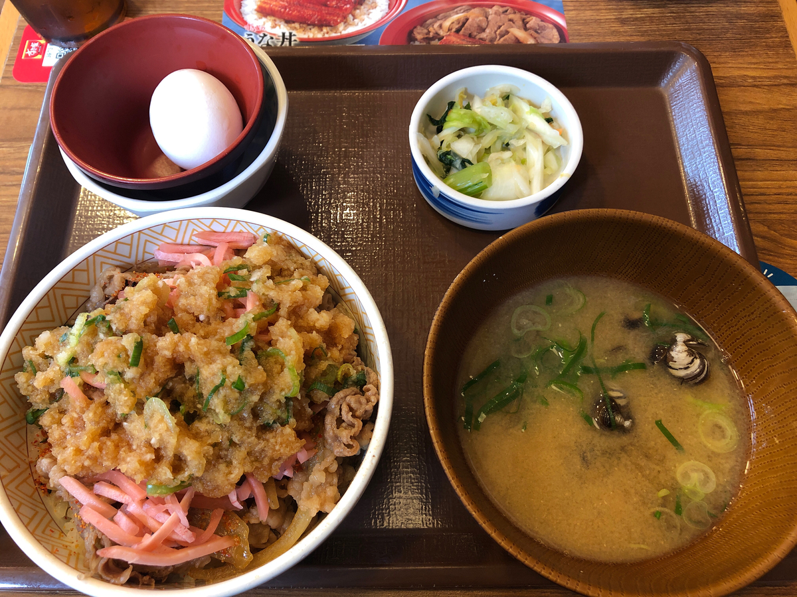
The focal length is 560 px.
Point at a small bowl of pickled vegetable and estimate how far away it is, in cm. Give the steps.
Position in the image: (493, 146)
Edges: (413, 160), (580, 131)
Size in pixels = √((580 − 413)² + (160 − 131)²) = 169 px
Actual size ≈ 8.4 cm
Depth = focal length × actual size / size in pixels = 560 × 8.4 / 169 = 27.8 cm
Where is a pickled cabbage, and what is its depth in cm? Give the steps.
Position in the image: (494, 144)
Edges: (419, 136), (559, 150)
Size in pixels = √((559 − 419)² + (150 − 136)²) = 141 px
Actual size ≈ 7.0 cm
Depth = focal length × actual size / size in pixels = 560 × 7.0 / 141 = 27.8 cm
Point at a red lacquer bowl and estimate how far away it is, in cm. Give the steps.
Position in the image: (127, 94)
Edges: (56, 138), (250, 48)
Size in pixels = √((250 − 56)² + (138 − 48)²) = 214 px
Actual size ≈ 10.2 cm
Depth = focal length × actual size / size in pixels = 560 × 10.2 / 214 = 26.7 cm
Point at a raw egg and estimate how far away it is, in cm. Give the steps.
Position in the image: (194, 117)
Edges: (182, 69), (204, 162)
Size in pixels = √((204 − 182)² + (162 − 69)²) = 96 px
Actual size ≈ 4.4 cm
Depth = focal length × actual size / size in pixels = 560 × 4.4 / 96 = 25.7 cm
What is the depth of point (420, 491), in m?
0.233
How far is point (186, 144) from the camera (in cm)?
25.8
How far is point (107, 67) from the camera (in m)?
0.270
